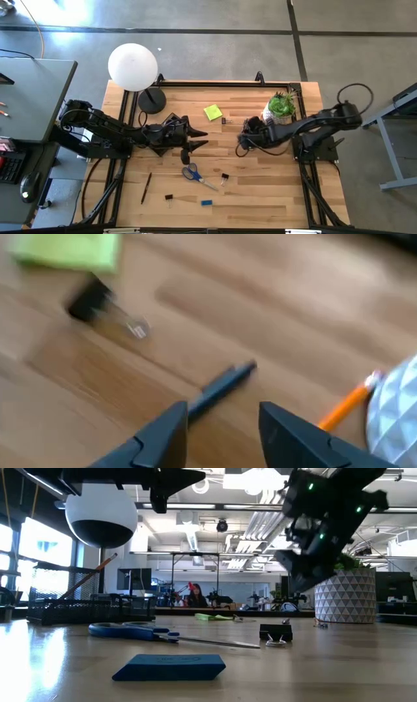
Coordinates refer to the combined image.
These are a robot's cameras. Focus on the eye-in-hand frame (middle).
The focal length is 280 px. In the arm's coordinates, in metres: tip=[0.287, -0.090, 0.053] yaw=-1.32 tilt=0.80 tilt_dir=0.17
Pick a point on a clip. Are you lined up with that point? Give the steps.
Clip: pixel (96, 307)
Going straight down, the gripper lands at: (206, 444)
Offset right in the image ≈ -0.084 m
Offset up in the image ≈ 0.099 m
Image right, in the arm's axes = (cos(yaw), sin(yaw)) = (cos(-1.32), sin(-1.32)) = (0.248, -0.969)
Image up, in the arm's axes = (-sin(yaw), cos(yaw)) = (0.969, 0.248)
Move = offset right · image right + offset up · image up = -0.084 · (0.248, -0.969) + 0.099 · (0.969, 0.248) = (0.075, 0.106) m
Target = tip + move = (0.287, -0.090) + (0.075, 0.106) = (0.362, 0.016) m
Length of the move = √(0.075² + 0.106²) = 0.130 m
Lined up (within 0.02 m)? 0.130 ≥ 0.02, so no
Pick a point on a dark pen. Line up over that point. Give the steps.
Dark pen: pixel (223, 389)
Going straight down, the gripper lands at: (206, 444)
Offset right in the image ≈ 0.012 m
Offset up in the image ≈ 0.039 m
Image right, in the arm's axes = (cos(yaw), sin(yaw)) = (cos(-1.32), sin(-1.32)) = (0.248, -0.969)
Image up, in the arm's axes = (-sin(yaw), cos(yaw)) = (0.969, 0.248)
Move = offset right · image right + offset up · image up = 0.012 · (0.248, -0.969) + 0.039 · (0.969, 0.248) = (0.041, -0.002) m
Target = tip + move = (0.287, -0.090) + (0.041, -0.002) = (0.328, -0.092) m
Length of the move = √(0.041² + (-0.002)²) = 0.041 m
Lined up before moving (within 0.02 m)? 0.041 ≥ 0.02, so no
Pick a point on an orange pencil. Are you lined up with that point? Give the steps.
Orange pencil: pixel (338, 413)
Going straight down, the gripper lands at: (206, 444)
Offset right in the image ≈ 0.096 m
Offset up in the image ≈ 0.024 m
Image right, in the arm's axes = (cos(yaw), sin(yaw)) = (cos(-1.32), sin(-1.32)) = (0.248, -0.969)
Image up, in the arm's axes = (-sin(yaw), cos(yaw)) = (0.969, 0.248)
Move = offset right · image right + offset up · image up = 0.096 · (0.248, -0.969) + 0.024 · (0.969, 0.248) = (0.047, -0.087) m
Target = tip + move = (0.287, -0.090) + (0.047, -0.087) = (0.334, -0.177) m
Length of the move = √(0.047² + (-0.087)²) = 0.099 m
Lined up (within 0.02 m)? 0.099 ≥ 0.02, so no
